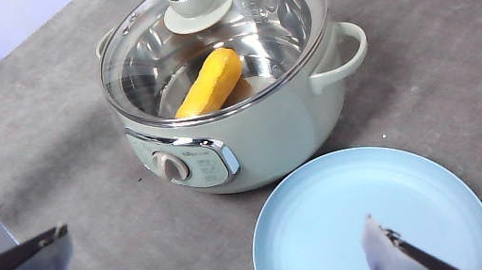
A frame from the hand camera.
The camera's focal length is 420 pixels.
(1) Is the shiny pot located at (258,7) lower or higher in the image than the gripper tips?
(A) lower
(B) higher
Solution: B
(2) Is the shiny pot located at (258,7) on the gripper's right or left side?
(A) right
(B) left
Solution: A
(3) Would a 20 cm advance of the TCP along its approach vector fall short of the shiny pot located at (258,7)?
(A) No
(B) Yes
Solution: B
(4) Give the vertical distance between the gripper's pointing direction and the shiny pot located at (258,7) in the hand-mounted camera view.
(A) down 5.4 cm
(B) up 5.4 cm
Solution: B
